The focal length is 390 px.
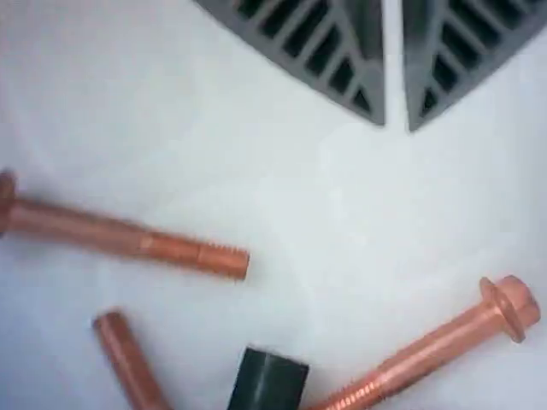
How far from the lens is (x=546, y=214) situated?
0.209m

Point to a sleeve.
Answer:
(270, 379)

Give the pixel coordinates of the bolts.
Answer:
(129,238)
